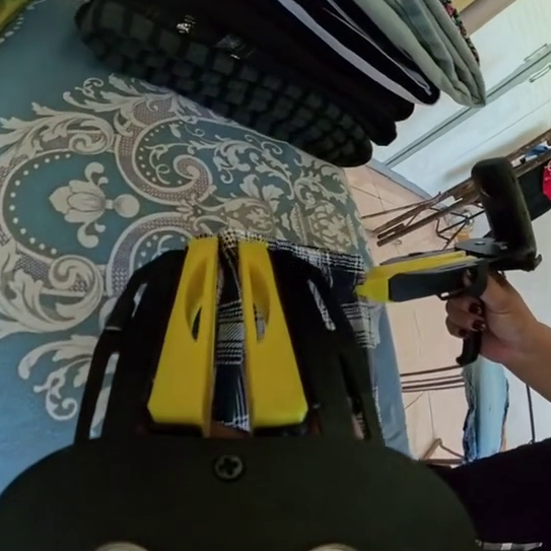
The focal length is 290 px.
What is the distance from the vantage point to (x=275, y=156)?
26.0 cm

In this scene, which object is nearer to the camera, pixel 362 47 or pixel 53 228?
pixel 53 228

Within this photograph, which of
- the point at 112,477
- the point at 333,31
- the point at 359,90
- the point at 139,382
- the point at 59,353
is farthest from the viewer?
the point at 359,90

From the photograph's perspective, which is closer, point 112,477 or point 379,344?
point 112,477

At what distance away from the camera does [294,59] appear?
0.612 feet

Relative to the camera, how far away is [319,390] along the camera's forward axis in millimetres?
72

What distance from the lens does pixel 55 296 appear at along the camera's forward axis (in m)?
0.115

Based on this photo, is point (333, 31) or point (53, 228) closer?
point (53, 228)

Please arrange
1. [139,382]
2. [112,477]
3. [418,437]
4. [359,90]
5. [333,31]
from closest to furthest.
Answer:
[112,477]
[139,382]
[333,31]
[359,90]
[418,437]

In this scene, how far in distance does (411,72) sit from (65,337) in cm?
32.5

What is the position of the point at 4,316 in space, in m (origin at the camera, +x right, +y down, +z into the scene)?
(-0.126, 0.023, 0.095)

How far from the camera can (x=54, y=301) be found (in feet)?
0.373

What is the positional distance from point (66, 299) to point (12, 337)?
0.112 feet

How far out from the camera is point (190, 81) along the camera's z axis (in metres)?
0.194

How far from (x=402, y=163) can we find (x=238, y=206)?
1867 mm

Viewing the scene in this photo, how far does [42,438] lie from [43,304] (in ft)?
0.219

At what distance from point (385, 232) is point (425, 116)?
693 mm

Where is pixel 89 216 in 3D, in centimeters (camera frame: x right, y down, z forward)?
(-10.4, -3.2, 13.6)

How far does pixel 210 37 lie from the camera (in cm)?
15.9

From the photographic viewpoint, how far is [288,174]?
0.263 metres

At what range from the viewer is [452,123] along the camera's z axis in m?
1.359

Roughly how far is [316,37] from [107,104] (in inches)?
6.57

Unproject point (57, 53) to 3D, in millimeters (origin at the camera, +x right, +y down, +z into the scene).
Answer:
(-167, -178, 138)
